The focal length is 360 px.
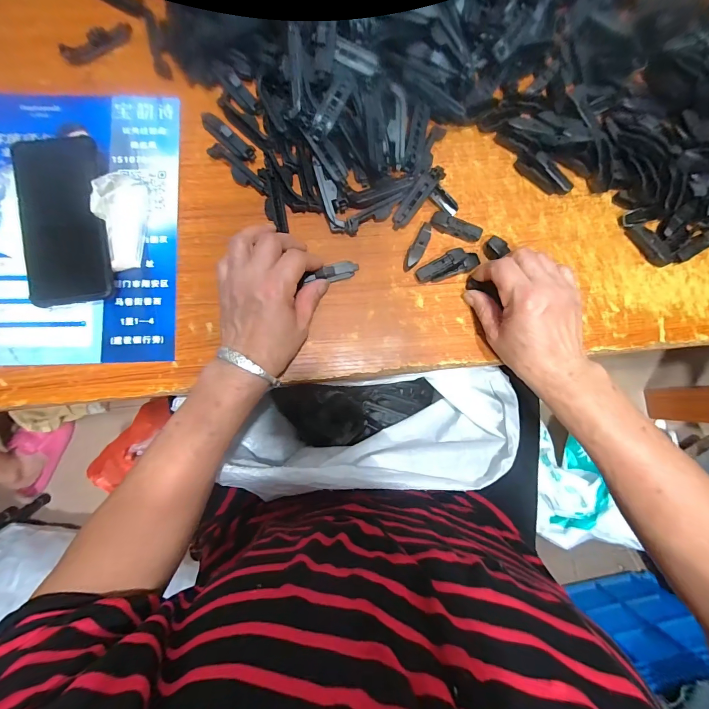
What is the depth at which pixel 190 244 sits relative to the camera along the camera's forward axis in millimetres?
366

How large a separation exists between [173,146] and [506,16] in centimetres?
38.4

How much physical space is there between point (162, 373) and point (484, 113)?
1.437 feet

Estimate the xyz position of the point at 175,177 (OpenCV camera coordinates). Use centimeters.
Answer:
(-19.0, -18.8, 37.9)

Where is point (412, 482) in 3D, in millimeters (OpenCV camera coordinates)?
(57, 128, 355)

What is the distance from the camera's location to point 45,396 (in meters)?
0.341

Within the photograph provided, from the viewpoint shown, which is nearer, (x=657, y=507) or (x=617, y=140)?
(x=657, y=507)

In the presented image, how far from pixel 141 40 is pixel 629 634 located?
1.292 metres

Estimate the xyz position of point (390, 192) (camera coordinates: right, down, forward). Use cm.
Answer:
(3.7, -16.5, 36.4)

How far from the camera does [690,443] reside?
97.3cm

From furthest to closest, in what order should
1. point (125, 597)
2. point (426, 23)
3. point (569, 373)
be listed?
point (426, 23), point (569, 373), point (125, 597)

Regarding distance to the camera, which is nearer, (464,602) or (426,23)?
(464,602)

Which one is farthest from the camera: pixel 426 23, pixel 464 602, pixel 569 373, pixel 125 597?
pixel 426 23

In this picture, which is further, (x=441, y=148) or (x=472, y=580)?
(x=441, y=148)

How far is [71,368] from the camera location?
1.125ft

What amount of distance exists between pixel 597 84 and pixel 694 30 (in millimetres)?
108

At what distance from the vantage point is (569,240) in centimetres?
38.7

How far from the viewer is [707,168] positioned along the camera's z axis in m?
0.381

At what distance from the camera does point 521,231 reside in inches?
15.29

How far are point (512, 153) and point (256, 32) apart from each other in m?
0.291

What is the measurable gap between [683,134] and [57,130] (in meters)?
0.666

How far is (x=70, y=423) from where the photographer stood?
2.927 ft

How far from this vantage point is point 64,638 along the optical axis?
0.703ft
